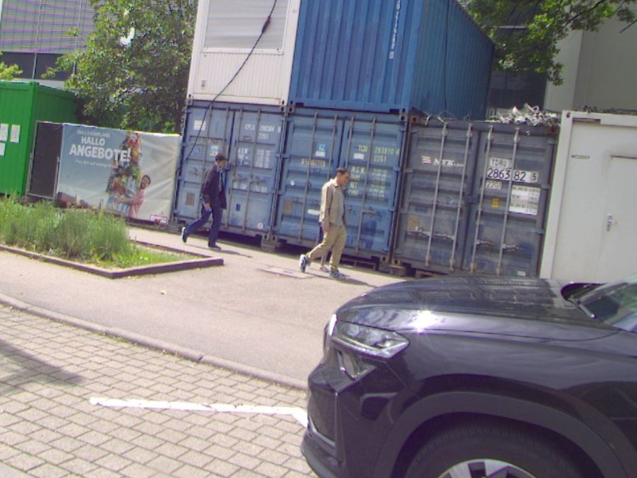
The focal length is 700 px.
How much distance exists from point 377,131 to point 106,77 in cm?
860

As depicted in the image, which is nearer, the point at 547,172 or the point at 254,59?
the point at 547,172

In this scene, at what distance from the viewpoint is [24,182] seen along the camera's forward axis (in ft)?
54.9

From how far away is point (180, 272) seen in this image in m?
9.59

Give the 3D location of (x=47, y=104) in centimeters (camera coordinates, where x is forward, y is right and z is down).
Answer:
(1707, -693, -329)

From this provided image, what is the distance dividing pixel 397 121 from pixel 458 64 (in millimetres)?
3129

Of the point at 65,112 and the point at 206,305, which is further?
the point at 65,112

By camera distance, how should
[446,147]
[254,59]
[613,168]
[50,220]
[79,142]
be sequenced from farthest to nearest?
[79,142] → [254,59] → [446,147] → [613,168] → [50,220]

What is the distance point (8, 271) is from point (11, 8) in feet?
85.2

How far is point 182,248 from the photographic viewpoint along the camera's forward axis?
40.9 feet

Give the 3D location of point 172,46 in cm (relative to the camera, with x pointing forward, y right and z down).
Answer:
(1848, -398, -503)

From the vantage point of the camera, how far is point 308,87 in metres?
13.6

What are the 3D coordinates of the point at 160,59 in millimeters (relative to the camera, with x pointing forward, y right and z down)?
(16063, -3738, -4092)

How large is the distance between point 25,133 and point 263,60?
6776 mm

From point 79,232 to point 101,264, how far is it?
582mm

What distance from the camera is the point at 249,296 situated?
8.66 m

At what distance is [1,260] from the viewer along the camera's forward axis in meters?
8.54

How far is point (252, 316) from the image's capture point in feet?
24.7

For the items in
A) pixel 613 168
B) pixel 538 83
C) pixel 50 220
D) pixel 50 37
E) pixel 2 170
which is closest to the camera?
pixel 50 220

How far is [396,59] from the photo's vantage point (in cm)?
1282

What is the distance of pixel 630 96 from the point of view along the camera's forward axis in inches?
892

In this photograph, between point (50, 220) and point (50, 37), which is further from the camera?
point (50, 37)

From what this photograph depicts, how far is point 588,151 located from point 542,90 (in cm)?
990
